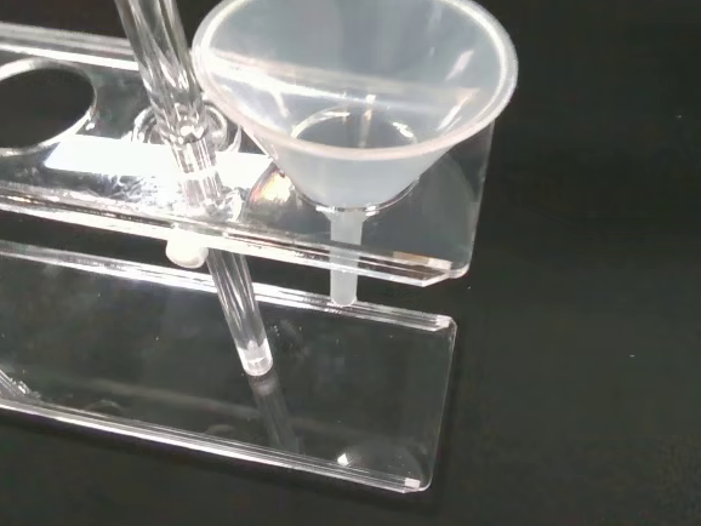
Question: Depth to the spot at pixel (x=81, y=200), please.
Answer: Looks like 0.231 m.

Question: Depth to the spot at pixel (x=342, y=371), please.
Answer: Looks like 0.389 m.

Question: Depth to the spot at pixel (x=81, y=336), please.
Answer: Looks like 0.406 m.

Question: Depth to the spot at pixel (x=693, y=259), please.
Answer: Looks like 0.426 m.

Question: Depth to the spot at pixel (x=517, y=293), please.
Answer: Looks like 0.416 m.

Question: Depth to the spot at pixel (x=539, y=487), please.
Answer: Looks like 0.354 m.

